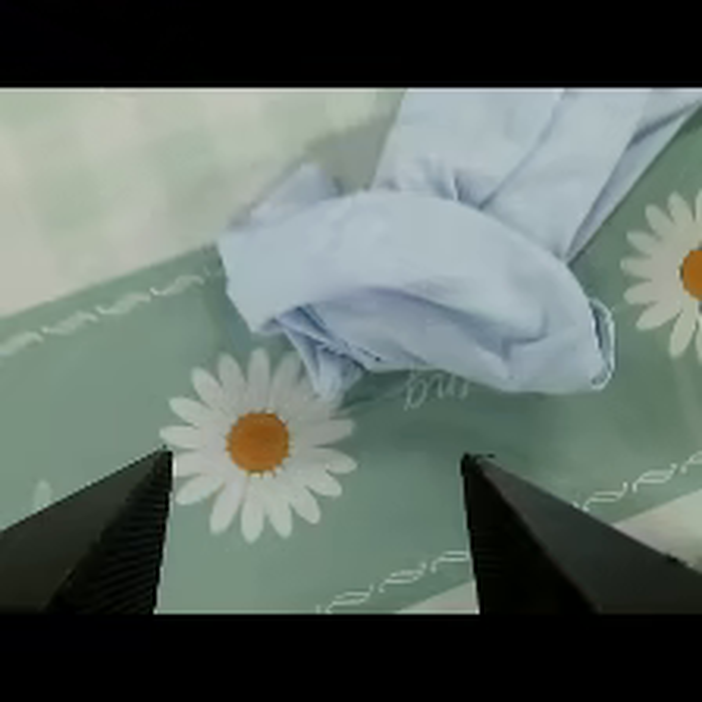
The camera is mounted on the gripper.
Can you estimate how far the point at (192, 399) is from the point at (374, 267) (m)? Estimated: 0.137 m.
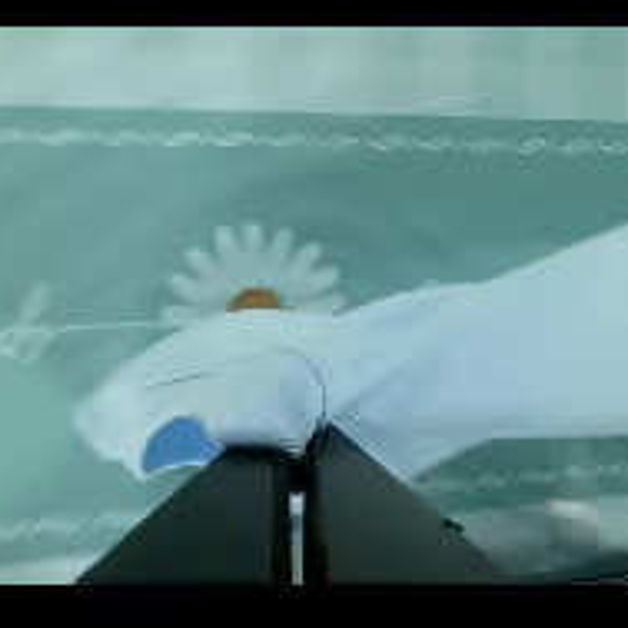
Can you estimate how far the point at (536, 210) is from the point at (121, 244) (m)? Estimated: 0.284 m.
